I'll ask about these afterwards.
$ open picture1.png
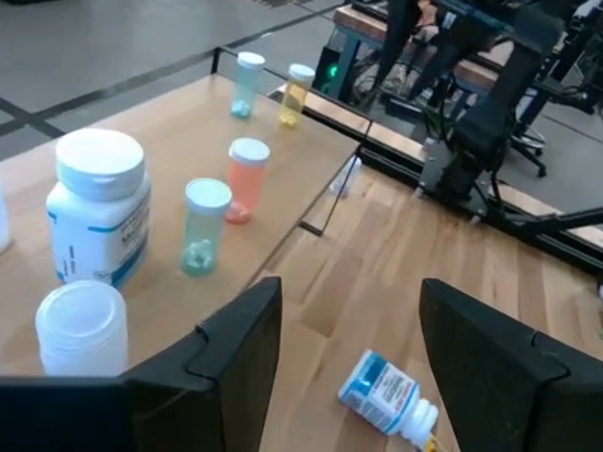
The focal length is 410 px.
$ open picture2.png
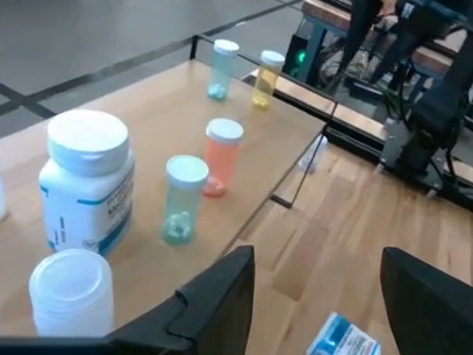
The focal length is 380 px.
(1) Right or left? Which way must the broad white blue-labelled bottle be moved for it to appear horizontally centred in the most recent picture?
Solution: Right
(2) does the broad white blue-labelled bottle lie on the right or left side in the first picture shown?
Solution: Left
